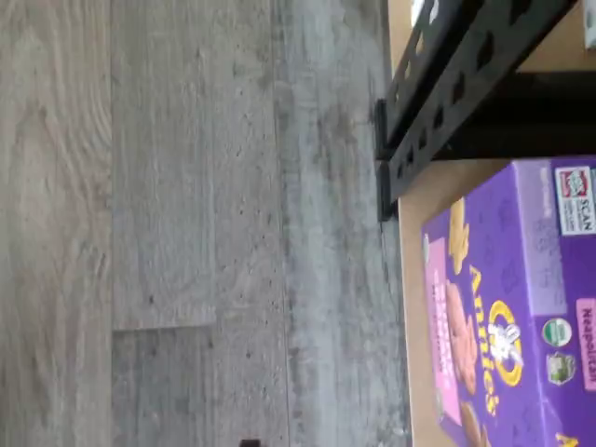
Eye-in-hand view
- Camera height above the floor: 474 mm
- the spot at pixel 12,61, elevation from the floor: 0 mm
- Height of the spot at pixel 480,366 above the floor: 204 mm
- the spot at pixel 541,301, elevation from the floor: 271 mm
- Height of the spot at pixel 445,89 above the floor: 214 mm
